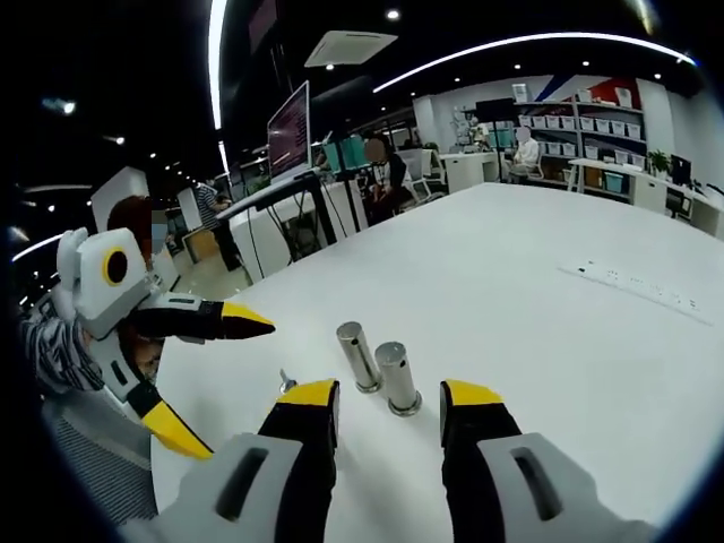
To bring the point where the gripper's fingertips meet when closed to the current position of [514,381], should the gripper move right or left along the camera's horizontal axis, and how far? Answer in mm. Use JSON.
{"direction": "right", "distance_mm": 107}

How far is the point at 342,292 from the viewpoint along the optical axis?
0.348m

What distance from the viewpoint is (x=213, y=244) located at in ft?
12.470

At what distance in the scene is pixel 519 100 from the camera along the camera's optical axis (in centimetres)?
324.5

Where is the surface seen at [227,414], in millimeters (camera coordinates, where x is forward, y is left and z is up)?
(178, 151, -140)

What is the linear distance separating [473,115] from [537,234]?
5669 millimetres

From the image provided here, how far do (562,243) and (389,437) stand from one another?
40.2cm

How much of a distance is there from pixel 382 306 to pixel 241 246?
1.734 m

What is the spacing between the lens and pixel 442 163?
10.714 feet

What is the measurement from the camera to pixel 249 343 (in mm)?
281

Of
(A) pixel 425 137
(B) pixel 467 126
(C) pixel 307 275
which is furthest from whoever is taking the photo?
(A) pixel 425 137

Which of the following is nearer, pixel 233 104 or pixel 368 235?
pixel 368 235

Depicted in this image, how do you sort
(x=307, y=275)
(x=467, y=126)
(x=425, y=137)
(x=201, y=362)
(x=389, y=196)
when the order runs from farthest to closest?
(x=425, y=137) > (x=467, y=126) > (x=389, y=196) > (x=307, y=275) > (x=201, y=362)

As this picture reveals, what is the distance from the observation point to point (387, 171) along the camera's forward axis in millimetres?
2203

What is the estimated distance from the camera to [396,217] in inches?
24.77

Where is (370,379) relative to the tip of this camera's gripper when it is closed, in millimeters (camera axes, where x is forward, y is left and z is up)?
(57, 9, -22)

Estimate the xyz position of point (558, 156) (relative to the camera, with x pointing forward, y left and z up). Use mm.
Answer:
(3262, -3579, 2369)

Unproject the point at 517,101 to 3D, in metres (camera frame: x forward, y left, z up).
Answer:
(3.297, -2.908, 3.629)

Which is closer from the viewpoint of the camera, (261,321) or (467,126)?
(261,321)

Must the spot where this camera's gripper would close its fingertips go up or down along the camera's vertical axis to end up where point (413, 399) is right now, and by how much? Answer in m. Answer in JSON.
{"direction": "down", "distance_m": 0.028}

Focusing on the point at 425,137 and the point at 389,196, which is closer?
the point at 389,196

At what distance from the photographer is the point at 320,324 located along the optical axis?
0.288 metres

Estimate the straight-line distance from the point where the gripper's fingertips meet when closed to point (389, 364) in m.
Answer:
0.013

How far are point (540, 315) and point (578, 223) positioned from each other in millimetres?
357

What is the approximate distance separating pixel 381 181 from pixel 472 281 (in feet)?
6.968

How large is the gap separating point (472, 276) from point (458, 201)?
1.462 feet

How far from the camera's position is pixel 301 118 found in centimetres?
47.9
